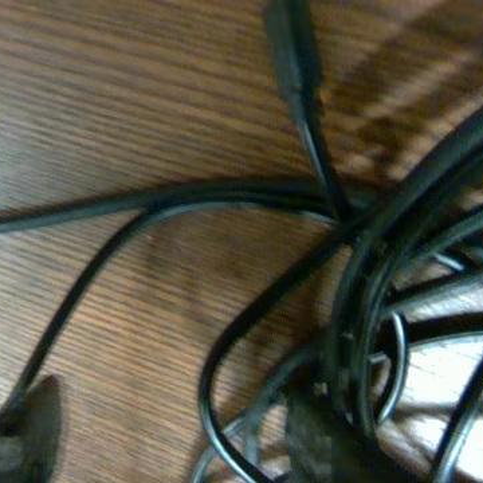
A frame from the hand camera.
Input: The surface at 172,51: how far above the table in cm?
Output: 0.0 centimeters.
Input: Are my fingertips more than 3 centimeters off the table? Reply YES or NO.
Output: NO.
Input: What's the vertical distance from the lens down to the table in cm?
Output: 9.1 centimeters.
